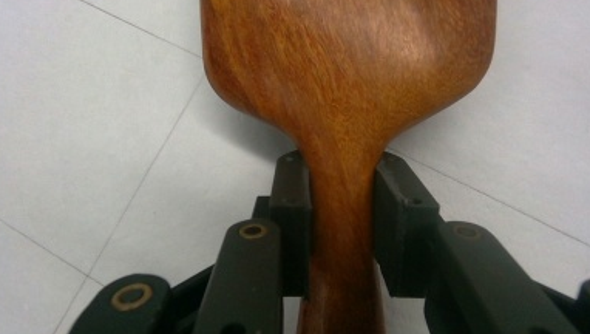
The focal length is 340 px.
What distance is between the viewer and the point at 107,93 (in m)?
0.137

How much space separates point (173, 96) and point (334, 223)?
0.285ft

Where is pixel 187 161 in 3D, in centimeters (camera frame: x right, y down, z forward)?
(-4.1, -0.2, 12.9)

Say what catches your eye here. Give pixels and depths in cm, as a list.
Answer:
- wooden paddle (343, 70): 7.7 cm

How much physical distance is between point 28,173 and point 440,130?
16.1 cm

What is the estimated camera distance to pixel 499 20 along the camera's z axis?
0.122 metres

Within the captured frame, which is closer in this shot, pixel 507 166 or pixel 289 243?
pixel 289 243

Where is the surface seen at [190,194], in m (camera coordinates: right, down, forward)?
(-0.039, 0.010, 0.128)

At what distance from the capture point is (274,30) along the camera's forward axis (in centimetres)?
7.7

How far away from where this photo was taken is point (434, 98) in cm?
7.9

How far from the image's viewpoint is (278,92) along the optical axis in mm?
80

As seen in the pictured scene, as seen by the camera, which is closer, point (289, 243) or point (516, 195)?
point (289, 243)

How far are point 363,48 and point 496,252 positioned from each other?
0.051 meters

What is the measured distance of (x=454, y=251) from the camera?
0.064 m

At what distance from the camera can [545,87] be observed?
0.381 ft

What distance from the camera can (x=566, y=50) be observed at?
0.384ft

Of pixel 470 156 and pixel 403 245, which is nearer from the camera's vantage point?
pixel 403 245

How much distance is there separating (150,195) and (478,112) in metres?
0.125
